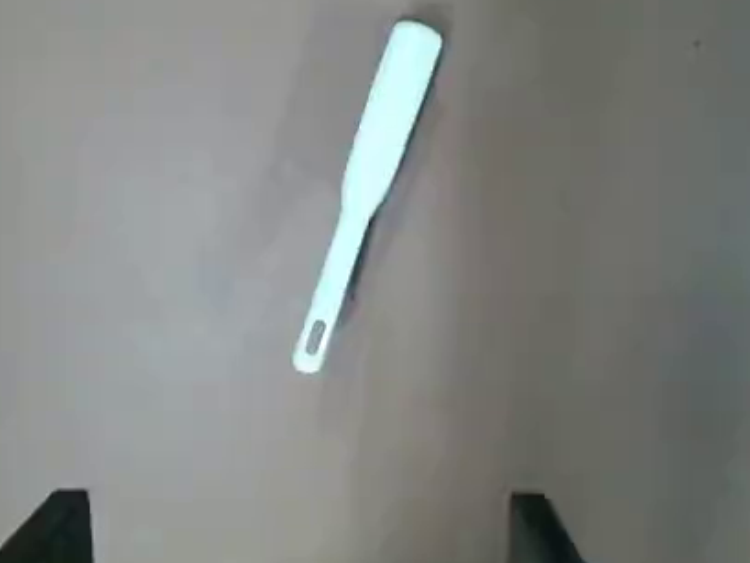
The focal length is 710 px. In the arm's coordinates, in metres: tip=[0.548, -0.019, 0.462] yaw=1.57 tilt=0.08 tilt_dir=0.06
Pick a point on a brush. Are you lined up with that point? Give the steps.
Brush: at (360, 189)
Where the gripper would land: (338, 231)
Offset right in the picture ≈ 0.017 m
Offset up in the picture ≈ 0.033 m
Picture right, in the arm's axes = (cos(yaw), sin(yaw)) = (cos(1.57), sin(1.57)) = (0.001, 1.000)
Picture up, in the arm's axes = (-sin(yaw), cos(yaw)) = (-1.000, 0.001)
Move = offset right · picture right + offset up · picture up = 0.017 · (0.001, 1.000) + 0.033 · (-1.000, 0.001) = (-0.033, 0.017) m
New position = tip + move = (0.548, -0.019) + (-0.033, 0.017) = (0.515, -0.002) m
Length of the move = √((-0.033)² + 0.017²) = 0.037 m
Lined up (within 0.02 m)? 0.037 ≥ 0.02, so no
